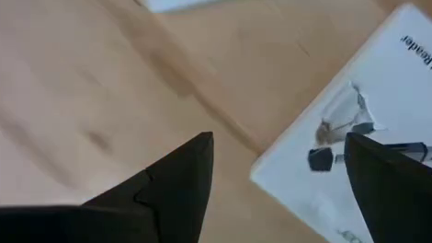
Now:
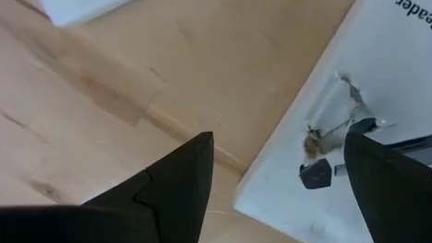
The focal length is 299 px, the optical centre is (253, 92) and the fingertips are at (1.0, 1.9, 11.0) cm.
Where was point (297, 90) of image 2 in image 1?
[317, 92]
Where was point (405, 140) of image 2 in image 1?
[391, 143]
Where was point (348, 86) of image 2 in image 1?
[357, 94]
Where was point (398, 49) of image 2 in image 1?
[398, 73]
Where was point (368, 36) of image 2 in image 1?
[377, 60]
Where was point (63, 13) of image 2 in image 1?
[160, 4]
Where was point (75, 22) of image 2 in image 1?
[165, 12]
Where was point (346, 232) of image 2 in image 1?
[336, 213]
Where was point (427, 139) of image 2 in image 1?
[409, 145]
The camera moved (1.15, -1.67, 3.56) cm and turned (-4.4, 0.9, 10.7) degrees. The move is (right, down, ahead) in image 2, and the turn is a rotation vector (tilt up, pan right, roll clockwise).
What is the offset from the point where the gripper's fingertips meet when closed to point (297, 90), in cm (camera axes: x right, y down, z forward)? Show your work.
In image 1: (317, 92)
Lens distortion: small
Corrected for the turn = (317, 92) rotated by (4.4, -0.9, -10.7) degrees = (309, 58)
Parallax in y = 58 - 90 = -32 px
Pixels from centre = 58 - 92 = -34 px
Depth = (focal length · move down - pixels from centre · move ahead) / parallax = (299 · (-1.67) - (-34) · 3.56) / (-32) = (-499.33 - (-121.04)) / (-32) = -378.29 / (-32) = 11.8 cm
Right of the camera = (x - centre x) · depth / focal length = (297 - 253) · 11.8 / 299 = 1.7 cm
Down from the camera = (y - centre y) · depth / focal length = (90 - 92) · 11.8 / 299 = -0.1 cm
From the fingertips = (right, down, depth) - fingertips = (1.7, -0.1, 11.8) - (1.0, 1.9, 11.0) = (0.7, -2.0, 0.8) cm
Would closing now pinch that exact spot? maybe
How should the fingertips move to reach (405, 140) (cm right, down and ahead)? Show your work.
In image 1: (391, 143)
Lens distortion: small
Corrected for the turn = (391, 143) rotated by (4.4, -0.9, -10.7) degrees = (389, 94)
Parallax in y = 94 - 140 = -46 px
Pixels from centre = 94 - 92 = 2 px
Depth = (focal length · move down - pixels from centre · move ahead) / parallax = (299 · (-1.67) - 2 · 3.56) / (-46) = (-499.33 - 7.12) / (-46) = -506.45 / (-46) = 11.0 cm
Right of the camera = (x - centre x) · depth / focal length = (405 - 253) · 11.0 / 299 = 5.6 cm
Down from the camera = (y - centre y) · depth / focal length = (140 - 92) · 11.0 / 299 = 1.8 cm
From the fingertips = (right, down, depth) - fingertips = (5.6, 1.8, 11.0) - (1.0, 1.9, 11.0) = (4.6, -0.1, 0.0) cm
Would closing now pinch that exact spot? maybe
